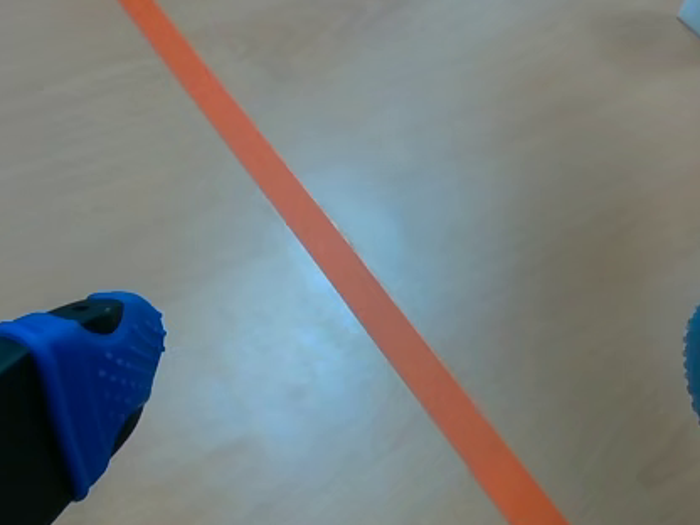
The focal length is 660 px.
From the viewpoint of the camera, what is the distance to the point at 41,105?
34.8cm

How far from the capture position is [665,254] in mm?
327

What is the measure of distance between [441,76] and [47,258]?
230mm

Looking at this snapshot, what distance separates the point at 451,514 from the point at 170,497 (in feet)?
0.353

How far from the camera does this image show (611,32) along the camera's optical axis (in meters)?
0.417

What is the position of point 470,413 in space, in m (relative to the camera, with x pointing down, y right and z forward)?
(0.064, 0.051, 0.275)

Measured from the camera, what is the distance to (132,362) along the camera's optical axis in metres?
0.099

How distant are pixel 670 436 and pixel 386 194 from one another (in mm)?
172

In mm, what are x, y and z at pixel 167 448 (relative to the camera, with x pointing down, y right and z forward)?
(73, -71, 258)

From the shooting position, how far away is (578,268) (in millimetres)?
318

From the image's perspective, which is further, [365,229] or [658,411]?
[365,229]

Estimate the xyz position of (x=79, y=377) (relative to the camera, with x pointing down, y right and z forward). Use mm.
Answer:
(15, -36, 89)

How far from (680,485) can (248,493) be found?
6.94 inches

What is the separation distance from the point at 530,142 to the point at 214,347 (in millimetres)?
203

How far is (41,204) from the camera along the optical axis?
31.5cm

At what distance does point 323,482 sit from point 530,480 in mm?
83

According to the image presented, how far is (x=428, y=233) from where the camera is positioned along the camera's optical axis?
12.71 inches

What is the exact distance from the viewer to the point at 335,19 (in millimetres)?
402

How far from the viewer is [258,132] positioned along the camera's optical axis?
13.75 inches

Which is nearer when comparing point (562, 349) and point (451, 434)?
point (451, 434)

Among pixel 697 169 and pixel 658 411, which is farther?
pixel 697 169

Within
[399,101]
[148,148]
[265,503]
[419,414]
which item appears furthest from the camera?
[399,101]

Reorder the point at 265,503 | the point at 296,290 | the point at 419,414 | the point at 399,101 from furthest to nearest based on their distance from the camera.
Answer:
the point at 399,101
the point at 296,290
the point at 419,414
the point at 265,503
